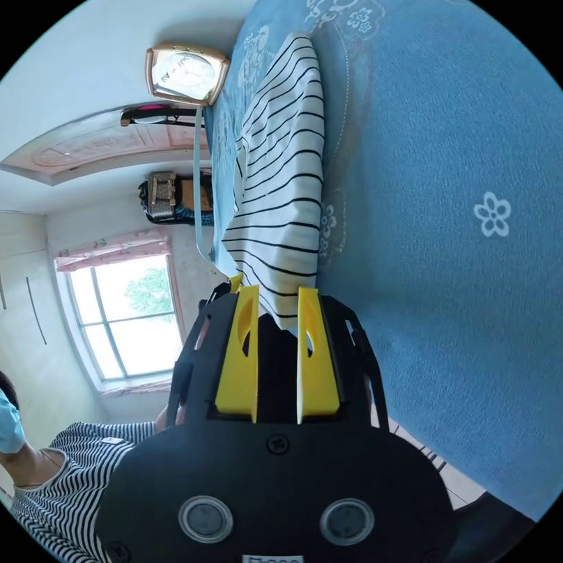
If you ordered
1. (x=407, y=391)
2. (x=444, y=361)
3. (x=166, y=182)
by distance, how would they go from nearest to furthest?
(x=444, y=361), (x=407, y=391), (x=166, y=182)

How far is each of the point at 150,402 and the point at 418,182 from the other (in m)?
6.62

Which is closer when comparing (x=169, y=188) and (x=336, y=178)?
(x=336, y=178)

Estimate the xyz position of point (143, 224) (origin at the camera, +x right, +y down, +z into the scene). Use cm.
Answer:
(-300.7, -128.4, 355.5)

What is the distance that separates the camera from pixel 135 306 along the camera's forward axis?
4.14 m

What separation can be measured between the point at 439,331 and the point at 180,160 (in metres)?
3.46

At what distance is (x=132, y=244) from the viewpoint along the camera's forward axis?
3529 millimetres

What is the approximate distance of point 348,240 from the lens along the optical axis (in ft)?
0.78

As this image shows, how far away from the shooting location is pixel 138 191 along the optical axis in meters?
3.19

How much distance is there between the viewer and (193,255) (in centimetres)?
432.3

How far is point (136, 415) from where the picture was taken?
395.4cm

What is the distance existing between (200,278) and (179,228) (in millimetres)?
1289

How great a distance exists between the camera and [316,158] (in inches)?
9.91

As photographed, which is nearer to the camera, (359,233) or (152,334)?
(359,233)

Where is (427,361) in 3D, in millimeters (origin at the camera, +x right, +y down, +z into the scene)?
(141, 75, 146)

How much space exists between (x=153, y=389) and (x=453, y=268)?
6.25 meters

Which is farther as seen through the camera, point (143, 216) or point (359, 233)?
point (143, 216)

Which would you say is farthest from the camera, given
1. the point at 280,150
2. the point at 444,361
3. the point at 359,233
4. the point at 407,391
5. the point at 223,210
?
the point at 223,210

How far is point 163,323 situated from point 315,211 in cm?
545.3

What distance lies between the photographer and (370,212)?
0.656 ft

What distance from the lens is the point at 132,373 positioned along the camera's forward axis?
4341 millimetres

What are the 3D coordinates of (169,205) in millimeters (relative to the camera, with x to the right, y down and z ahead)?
(-1878, -1313, 2862)

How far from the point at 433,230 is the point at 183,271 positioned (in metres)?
4.84
